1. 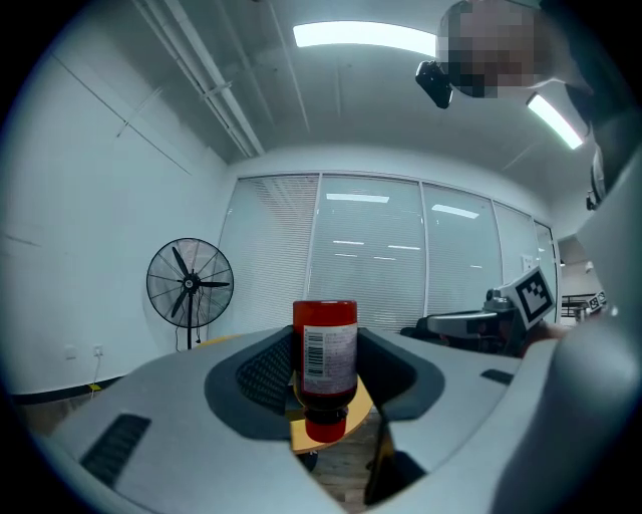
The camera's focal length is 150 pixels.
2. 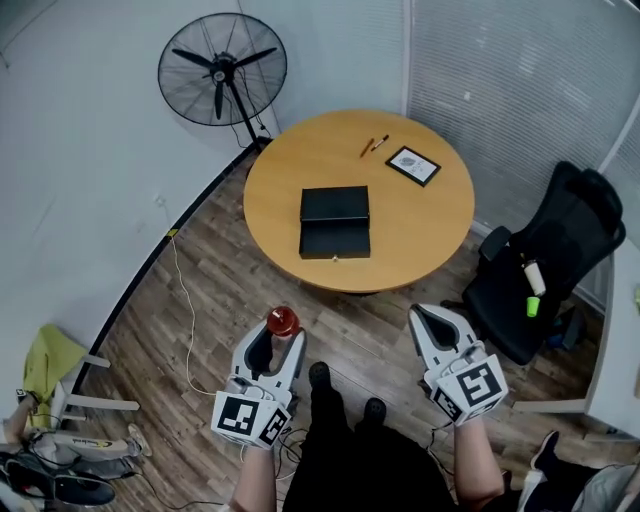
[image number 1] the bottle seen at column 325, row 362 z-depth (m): 0.08
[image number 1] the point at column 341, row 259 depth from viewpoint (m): 1.35
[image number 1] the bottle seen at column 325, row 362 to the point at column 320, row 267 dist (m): 1.28
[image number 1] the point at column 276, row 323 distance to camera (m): 1.30
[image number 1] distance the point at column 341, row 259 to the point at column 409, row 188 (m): 1.05
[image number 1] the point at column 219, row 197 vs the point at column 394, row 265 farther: point at column 219, row 197
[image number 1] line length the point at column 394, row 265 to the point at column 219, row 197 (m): 2.15
